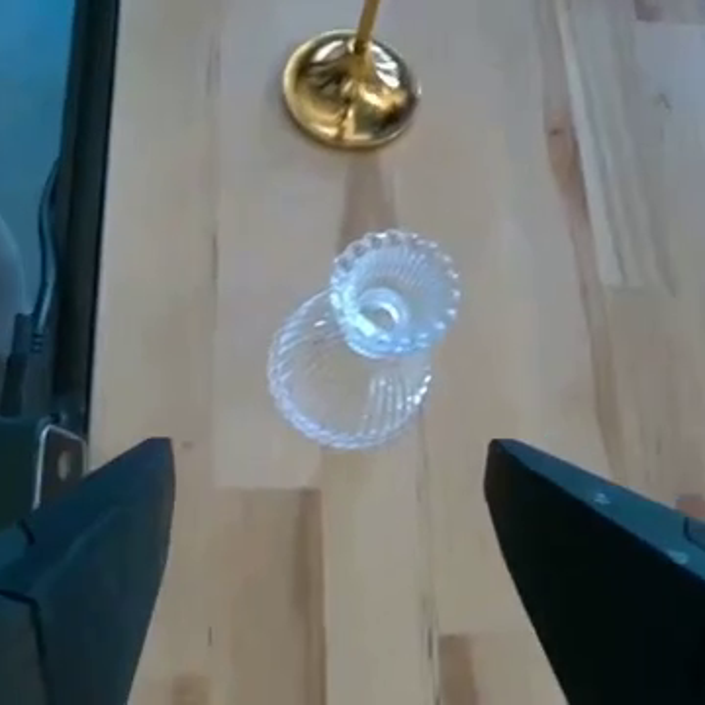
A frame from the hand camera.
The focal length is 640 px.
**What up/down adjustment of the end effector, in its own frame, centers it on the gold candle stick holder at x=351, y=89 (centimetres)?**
6.8 up

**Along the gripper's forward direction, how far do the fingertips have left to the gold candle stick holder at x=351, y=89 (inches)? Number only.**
9.0

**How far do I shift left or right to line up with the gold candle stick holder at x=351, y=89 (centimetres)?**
2.0 right

